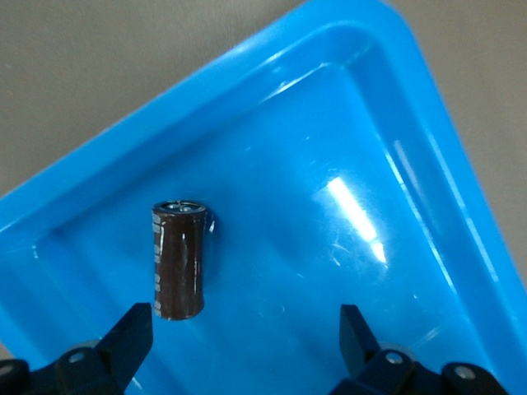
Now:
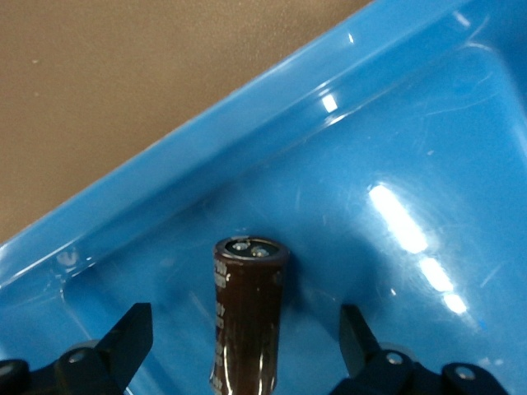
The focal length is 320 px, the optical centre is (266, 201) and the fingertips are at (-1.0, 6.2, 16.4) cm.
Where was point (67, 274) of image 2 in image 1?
[39, 233]
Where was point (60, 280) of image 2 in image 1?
[32, 237]
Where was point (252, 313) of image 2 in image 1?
[179, 251]
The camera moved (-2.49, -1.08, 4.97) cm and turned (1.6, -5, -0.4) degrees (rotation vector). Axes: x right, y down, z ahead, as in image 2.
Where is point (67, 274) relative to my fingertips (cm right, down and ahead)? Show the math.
In image 1: (39, 233)
Lens distortion: small
Without the rotation = (39, 233) rotated by (-1.6, 5, 0.4) degrees = (78, 239)
Shift in y = 239 − 274 = -35 px
Pixels from centre = 239 − 201 = 38 px
Depth = (focal length × move down − pixels from centre × move ahead) ÷ shift = (320 × (-1.08) − 38 × 4.97) ÷ (-35) = (-345.6 − 188.86) ÷ (-35) = -534.46 ÷ (-35) = 15.3 cm
Right of the camera = (x − centre x) × depth ÷ focal length = (67 − 266) × 15.3 ÷ 320 = -9.5 cm
Down from the camera = (y − centre y) × depth ÷ focal length = (274 − 201) × 15.3 ÷ 320 = 3.5 cm
Offset = (right, down, depth) − fingertips = (-9.5, 3.5, 15.3) − (-1.0, 6.2, 16.4) = (-8.5, -2.7, -1.1) cm
Between the fingers? no
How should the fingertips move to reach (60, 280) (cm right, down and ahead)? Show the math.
In image 1: (32, 237)
Lens distortion: small
Without the rotation = (32, 237) rotated by (-1.6, 5, 0.4) degrees = (71, 242)
Shift in y = 242 − 280 = -38 px
Pixels from centre = 242 − 201 = 41 px
Depth = (focal length × move down − pixels from centre × move ahead) ÷ shift = (320 × (-1.08) − 41 × 4.97) ÷ (-38) = (-345.6 − 203.77) ÷ (-38) = -549.37 ÷ (-38) = 14.5 cm
Right of the camera = (x − centre x) × depth ÷ focal length = (60 − 266) × 14.5 ÷ 320 = -9.3 cm
Down from the camera = (y − centre y) × depth ÷ focal length = (280 − 201) × 14.5 ÷ 320 = 3.6 cm
Offset = (right, down, depth) − fingertips = (-9.3, 3.6, 14.5) − (-1.0, 6.2, 16.4) = (-8.3, -2.6, -1.9) cm
Between the fingers? no
